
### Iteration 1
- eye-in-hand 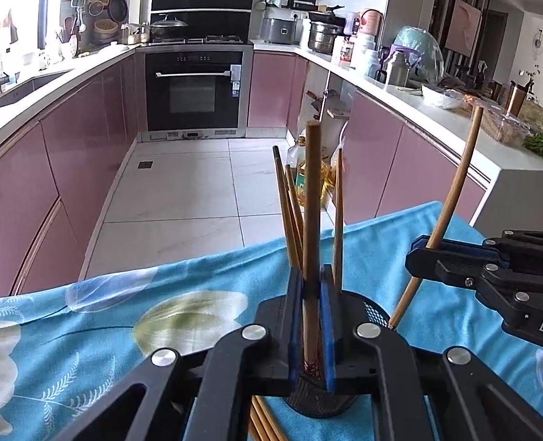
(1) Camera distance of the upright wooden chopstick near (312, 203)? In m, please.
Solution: From the viewpoint of this photo, the upright wooden chopstick near (312, 203) is 0.1 m away.

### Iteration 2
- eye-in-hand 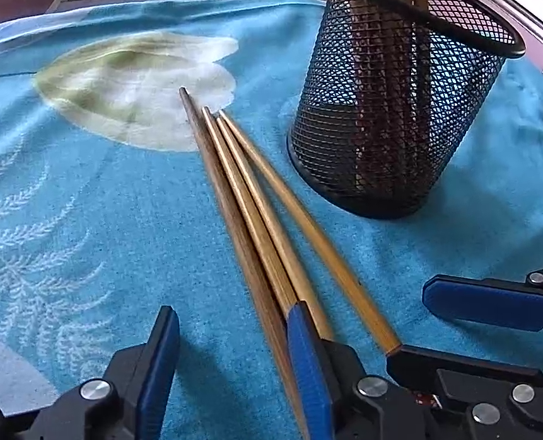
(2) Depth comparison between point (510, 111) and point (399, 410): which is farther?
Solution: Seen from the camera, of point (510, 111) and point (399, 410) the further one is point (510, 111).
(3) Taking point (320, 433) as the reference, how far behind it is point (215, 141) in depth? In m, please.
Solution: With point (320, 433) set to zero depth, point (215, 141) sits at 0.1 m.
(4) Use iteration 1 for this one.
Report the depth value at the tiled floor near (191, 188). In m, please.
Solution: The estimated depth of the tiled floor near (191, 188) from the camera is 1.8 m.

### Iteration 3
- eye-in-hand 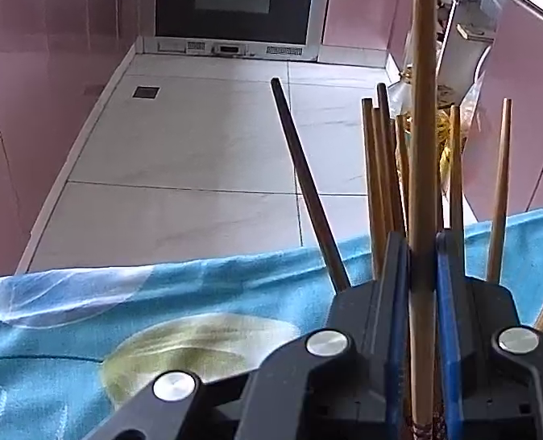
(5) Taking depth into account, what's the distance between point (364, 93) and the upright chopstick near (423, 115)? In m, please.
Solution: Taking depth into account, point (364, 93) and the upright chopstick near (423, 115) are 2.2 m apart.
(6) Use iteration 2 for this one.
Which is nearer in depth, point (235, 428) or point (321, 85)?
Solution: Comparing point (235, 428) with point (321, 85), the nearer to the camera is point (235, 428).
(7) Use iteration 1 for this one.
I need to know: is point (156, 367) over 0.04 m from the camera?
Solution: yes
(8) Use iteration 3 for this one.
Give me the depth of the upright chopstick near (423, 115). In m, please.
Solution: The z-distance from the camera to the upright chopstick near (423, 115) is 0.1 m.
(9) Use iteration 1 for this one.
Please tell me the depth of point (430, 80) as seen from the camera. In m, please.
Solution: From where the picture was taken, point (430, 80) is about 1.3 m away.
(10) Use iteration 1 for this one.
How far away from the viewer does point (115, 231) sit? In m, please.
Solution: The depth at point (115, 231) is 1.4 m.
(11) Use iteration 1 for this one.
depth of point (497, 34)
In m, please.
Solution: The distance from the camera to point (497, 34) is 2.6 m.
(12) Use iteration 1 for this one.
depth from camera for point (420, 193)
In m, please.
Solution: From where the picture was taken, point (420, 193) is about 0.8 m away.
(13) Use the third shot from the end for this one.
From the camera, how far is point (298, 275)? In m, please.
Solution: Point (298, 275) sits 0.1 m from the camera.
